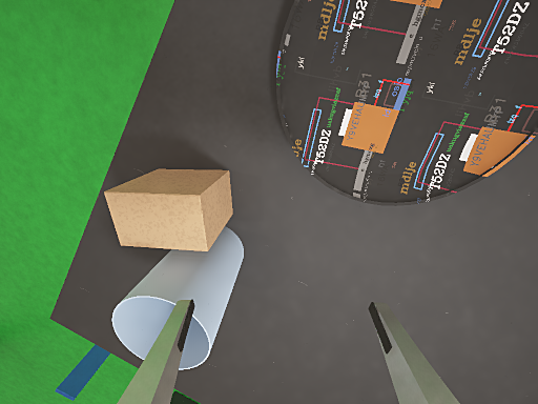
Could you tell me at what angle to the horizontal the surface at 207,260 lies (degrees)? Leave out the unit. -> 89
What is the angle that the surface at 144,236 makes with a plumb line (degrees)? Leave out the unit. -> 90
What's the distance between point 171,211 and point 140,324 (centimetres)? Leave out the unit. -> 12
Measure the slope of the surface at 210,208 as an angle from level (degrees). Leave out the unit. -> 90
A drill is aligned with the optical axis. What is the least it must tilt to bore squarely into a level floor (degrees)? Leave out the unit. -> 24
